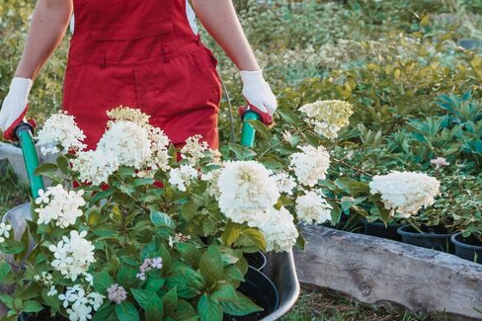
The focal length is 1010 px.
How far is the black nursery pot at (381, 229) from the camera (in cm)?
346.7
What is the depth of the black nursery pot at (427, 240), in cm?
333.2
